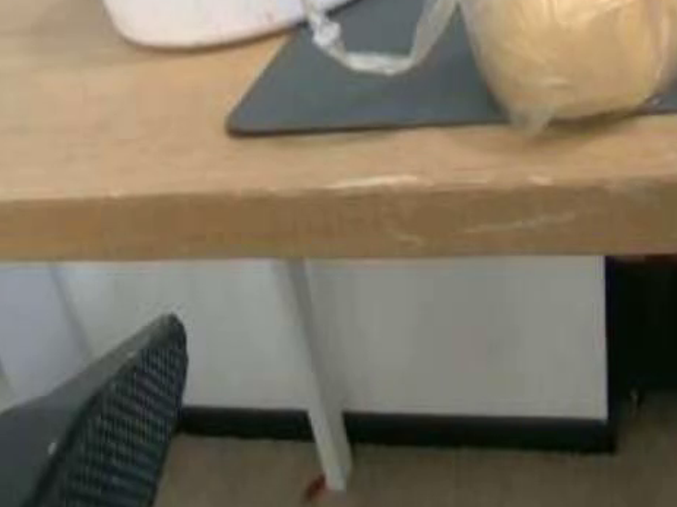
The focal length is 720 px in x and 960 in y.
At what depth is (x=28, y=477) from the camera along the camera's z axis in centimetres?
8.5

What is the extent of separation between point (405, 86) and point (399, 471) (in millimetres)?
869

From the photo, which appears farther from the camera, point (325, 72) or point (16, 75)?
point (16, 75)

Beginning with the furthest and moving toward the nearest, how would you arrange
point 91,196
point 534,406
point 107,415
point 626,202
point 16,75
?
1. point 534,406
2. point 16,75
3. point 91,196
4. point 626,202
5. point 107,415

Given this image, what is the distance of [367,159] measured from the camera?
261 millimetres

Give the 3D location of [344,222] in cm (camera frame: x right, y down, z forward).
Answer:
(0.3, -0.8, 25.4)

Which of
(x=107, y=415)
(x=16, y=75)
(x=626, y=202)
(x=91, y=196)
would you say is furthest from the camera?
(x=16, y=75)

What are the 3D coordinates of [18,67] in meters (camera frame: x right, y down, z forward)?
(-0.189, -0.083, 0.443)

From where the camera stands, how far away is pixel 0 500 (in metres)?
0.082

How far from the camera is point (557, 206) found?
0.732ft

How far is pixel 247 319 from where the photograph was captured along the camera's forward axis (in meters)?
1.160

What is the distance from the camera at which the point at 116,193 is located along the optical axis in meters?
0.290

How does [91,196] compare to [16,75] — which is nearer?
[91,196]

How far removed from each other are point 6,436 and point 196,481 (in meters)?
1.153

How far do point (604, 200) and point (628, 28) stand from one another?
41 mm

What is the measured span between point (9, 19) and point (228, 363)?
73.9 cm

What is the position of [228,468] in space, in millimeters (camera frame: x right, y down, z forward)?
(-177, 268, 1201)

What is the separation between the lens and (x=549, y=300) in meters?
0.974

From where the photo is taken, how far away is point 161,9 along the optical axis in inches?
14.97

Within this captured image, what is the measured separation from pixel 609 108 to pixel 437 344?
0.849 meters

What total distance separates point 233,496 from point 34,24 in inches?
30.27

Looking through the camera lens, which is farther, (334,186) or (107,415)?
(334,186)

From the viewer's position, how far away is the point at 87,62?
41.8cm
